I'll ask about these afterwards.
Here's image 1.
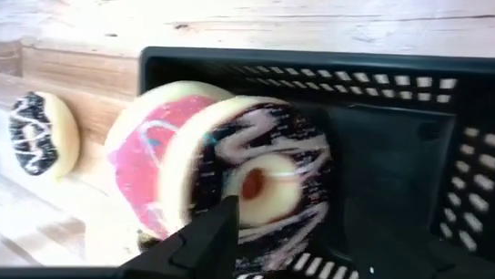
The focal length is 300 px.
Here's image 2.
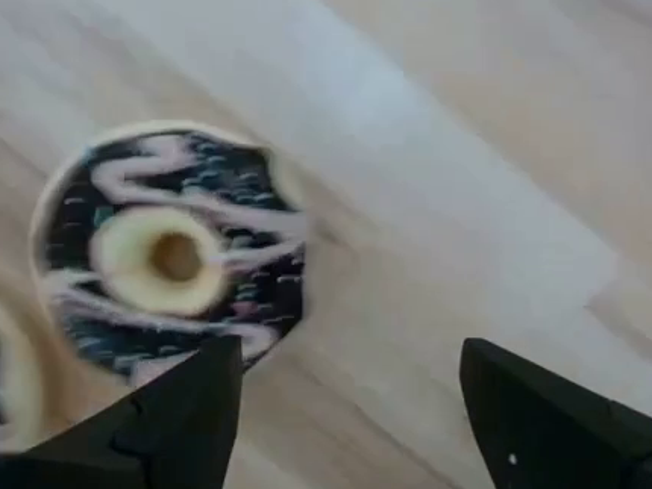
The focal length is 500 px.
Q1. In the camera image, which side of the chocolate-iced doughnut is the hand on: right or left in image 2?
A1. right

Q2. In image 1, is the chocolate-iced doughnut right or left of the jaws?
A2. left

